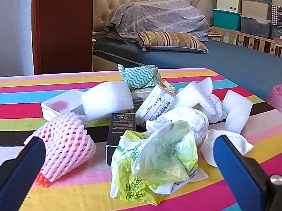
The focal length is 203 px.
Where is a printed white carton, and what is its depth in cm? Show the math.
Position in the image: (153, 104)
Edge pixels: (143, 123), (168, 90)
Apparent size = sqrt((168 - 143)^2 + (123 - 90)^2) = 41 px
Real size ≈ 7.2 cm
Depth = focal length * real size / apparent size = 203 * 7.2 / 41 = 35.6 cm
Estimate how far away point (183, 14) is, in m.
2.157
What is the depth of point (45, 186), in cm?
21.8
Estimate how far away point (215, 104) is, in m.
0.369
